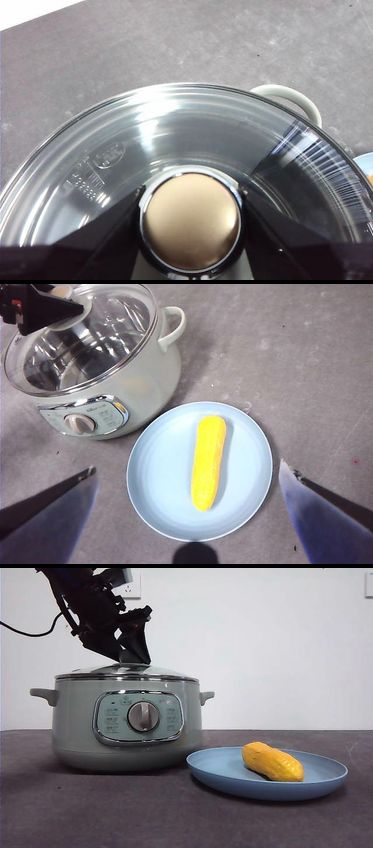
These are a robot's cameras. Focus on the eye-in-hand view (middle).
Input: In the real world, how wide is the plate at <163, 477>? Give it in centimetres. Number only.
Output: 19.8
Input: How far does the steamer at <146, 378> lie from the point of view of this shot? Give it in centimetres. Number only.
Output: 36.0
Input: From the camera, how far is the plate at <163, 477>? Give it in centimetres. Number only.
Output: 37.6
